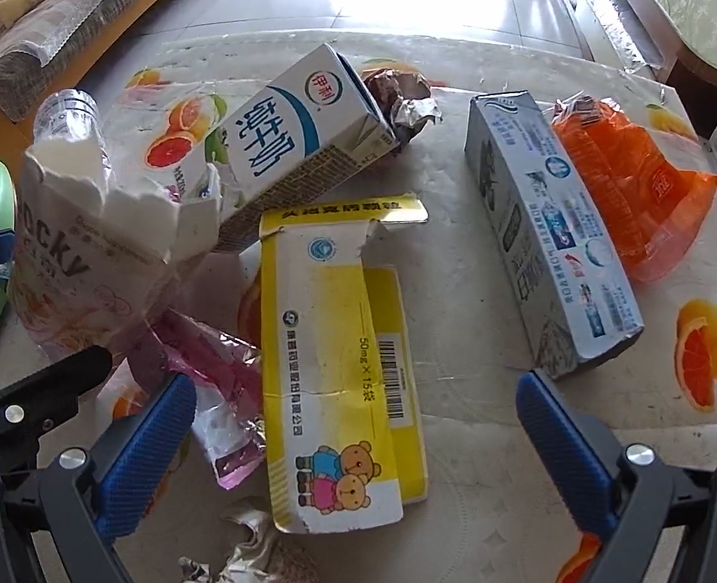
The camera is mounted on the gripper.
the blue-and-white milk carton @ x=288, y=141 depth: 16.1 cm
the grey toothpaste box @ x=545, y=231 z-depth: 15.2 cm
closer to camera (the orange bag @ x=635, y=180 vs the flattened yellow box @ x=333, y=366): the flattened yellow box
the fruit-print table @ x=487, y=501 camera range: 15.6 cm
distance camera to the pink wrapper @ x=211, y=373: 16.5 cm
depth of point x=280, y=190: 17.2 cm
